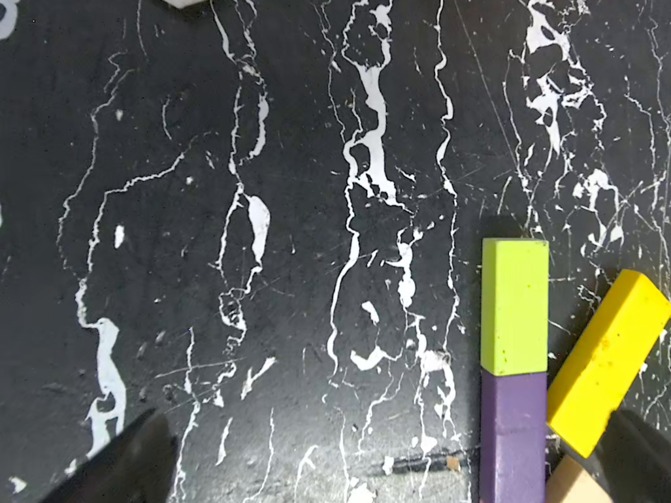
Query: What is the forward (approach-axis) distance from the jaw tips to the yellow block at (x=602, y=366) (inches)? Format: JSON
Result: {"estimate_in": 4.0}
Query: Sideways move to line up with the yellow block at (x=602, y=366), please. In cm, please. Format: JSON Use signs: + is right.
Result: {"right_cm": 10.7}
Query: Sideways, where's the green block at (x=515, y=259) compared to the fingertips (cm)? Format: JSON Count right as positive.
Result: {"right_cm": 5.8}
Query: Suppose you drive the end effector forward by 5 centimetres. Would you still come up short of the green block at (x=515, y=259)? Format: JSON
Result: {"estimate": true}
